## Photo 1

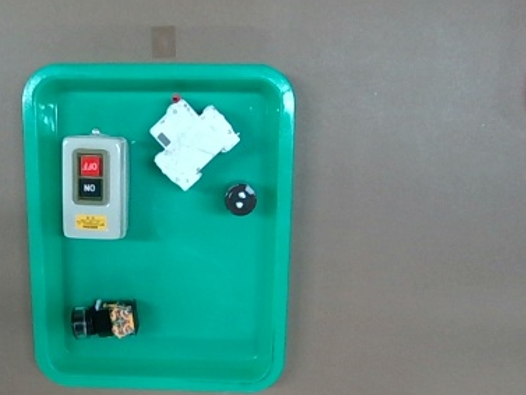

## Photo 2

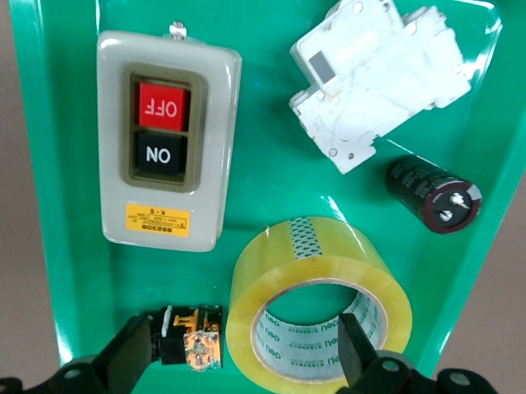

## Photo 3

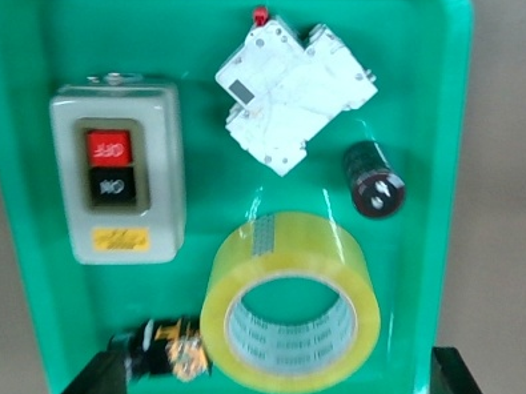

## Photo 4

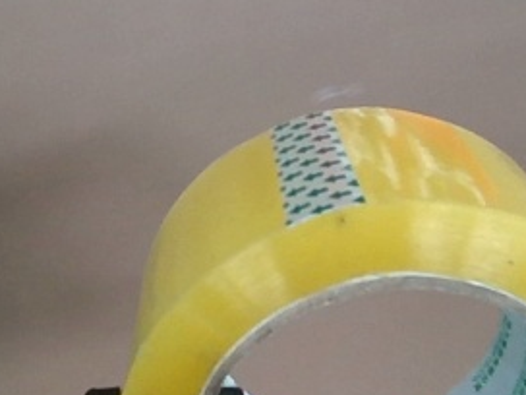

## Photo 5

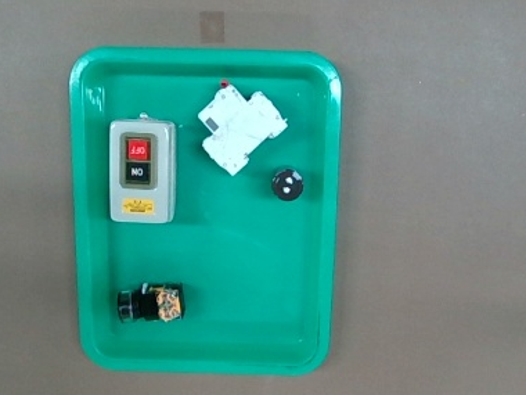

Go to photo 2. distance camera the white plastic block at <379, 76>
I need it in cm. 14.7
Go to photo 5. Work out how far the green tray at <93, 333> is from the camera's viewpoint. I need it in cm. 55.9
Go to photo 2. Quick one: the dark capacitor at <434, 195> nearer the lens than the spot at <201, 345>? yes
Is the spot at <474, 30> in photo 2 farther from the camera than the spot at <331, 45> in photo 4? no
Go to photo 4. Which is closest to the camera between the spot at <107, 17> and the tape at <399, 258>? tape at <399, 258>
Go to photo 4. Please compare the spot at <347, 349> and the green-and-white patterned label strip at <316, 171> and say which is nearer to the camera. green-and-white patterned label strip at <316, 171>
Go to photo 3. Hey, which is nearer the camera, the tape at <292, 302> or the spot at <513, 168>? spot at <513, 168>
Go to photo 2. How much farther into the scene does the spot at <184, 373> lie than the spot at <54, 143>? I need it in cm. 9.9
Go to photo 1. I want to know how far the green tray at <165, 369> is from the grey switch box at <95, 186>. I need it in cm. 21.2
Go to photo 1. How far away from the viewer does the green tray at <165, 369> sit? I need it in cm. 56.2
